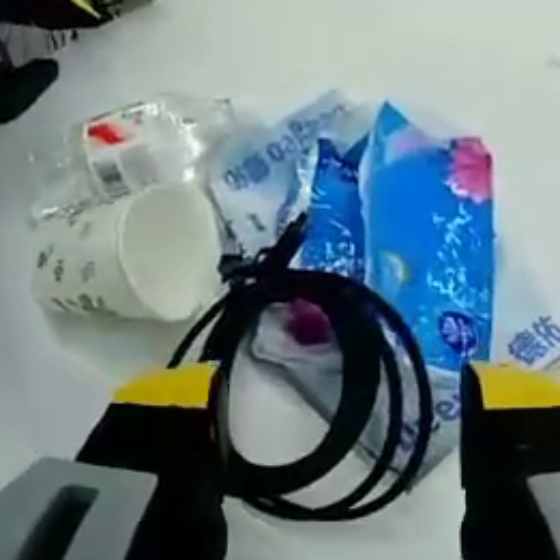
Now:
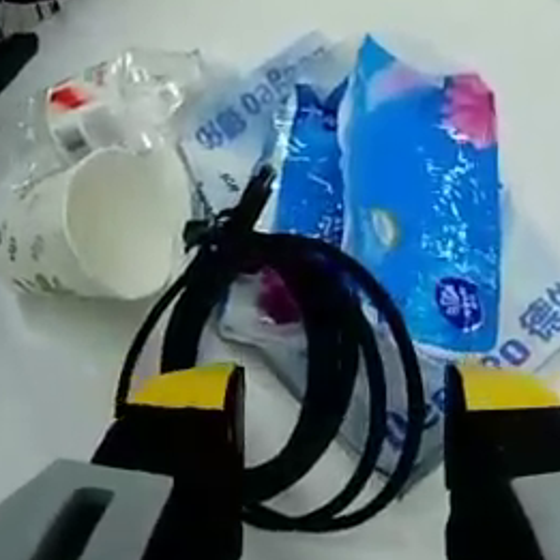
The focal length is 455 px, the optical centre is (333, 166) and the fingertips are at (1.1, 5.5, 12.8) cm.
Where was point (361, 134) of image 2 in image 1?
[379, 187]
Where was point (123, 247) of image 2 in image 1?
[167, 275]
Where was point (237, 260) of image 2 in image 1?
[271, 292]
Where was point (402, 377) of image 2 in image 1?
[415, 390]
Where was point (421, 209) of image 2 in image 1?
[427, 253]
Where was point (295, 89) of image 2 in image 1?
[317, 142]
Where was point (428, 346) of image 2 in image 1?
[432, 367]
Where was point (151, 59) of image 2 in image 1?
[182, 103]
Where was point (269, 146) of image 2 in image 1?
[292, 192]
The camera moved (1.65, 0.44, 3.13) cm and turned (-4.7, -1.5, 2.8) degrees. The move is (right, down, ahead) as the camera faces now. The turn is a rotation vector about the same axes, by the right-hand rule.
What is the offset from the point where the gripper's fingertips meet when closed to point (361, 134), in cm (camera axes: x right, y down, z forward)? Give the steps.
In image 1: (379, 187)
Lens distortion: small
Corrected for the turn = (379, 187) rotated by (4.7, 1.5, -2.8) degrees = (391, 147)
Disparity in x = 391 - 361 = 30 px
Pixels from centre = 391 - 333 = 58 px
Depth = (focal length * move right - pixels from centre * move ahead) / disparity = (455 * 1.65 - 58 * 3.13) / 30 = (750.75 - 181.54) / 30 = 569.21 / 30 = 19.0 cm
Right of the camera = (x - centre x) * depth / focal length = (361 - 333) * 19.0 / 455 = 1.2 cm
Down from the camera = (y - centre y) * depth / focal length = (134 - 166) * 19.0 / 455 = -1.3 cm
From the fingertips = (right, down, depth) - fingertips = (1.2, -1.3, 19.0) - (1.1, 5.5, 12.8) = (0.1, -6.8, 6.2) cm
Would closing now pinch that exact spot? no
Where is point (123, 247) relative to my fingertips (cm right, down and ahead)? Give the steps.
In image 1: (167, 275)
Lens distortion: too large to triangulate
Depth by eye ~ 17.7 cm
Right of the camera ~ -8.9 cm
Down from the camera ~ 3.5 cm
From the fingertips = (right, down, depth) - fingertips = (-8.9, 3.5, 17.7) - (1.1, 5.5, 12.8) = (-10.0, -2.0, 4.9) cm
Would closing now pinch that exact spot? no
